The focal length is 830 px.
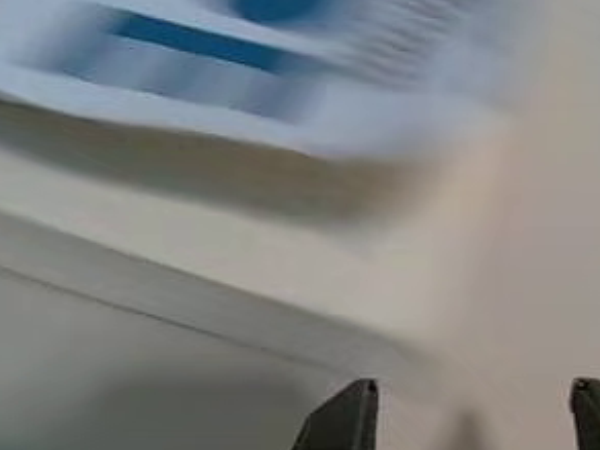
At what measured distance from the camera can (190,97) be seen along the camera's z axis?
0.448 ft

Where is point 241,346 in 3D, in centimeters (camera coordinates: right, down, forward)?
(-0.9, 1.8, 12.6)

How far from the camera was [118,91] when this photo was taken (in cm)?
13.6

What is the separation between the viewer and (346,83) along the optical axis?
143 mm

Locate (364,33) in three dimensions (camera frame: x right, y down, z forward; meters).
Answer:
(0.012, -0.034, 0.153)

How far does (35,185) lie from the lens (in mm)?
131

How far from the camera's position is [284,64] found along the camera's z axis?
145 mm

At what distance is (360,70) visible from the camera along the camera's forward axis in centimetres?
14.6

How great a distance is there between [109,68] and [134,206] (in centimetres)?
2.4

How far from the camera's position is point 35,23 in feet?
0.477

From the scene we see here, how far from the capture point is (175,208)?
0.427 feet

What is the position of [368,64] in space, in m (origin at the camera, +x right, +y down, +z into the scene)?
(0.012, -0.027, 0.147)

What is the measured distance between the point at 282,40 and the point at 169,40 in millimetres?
19

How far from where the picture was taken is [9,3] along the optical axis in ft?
0.482
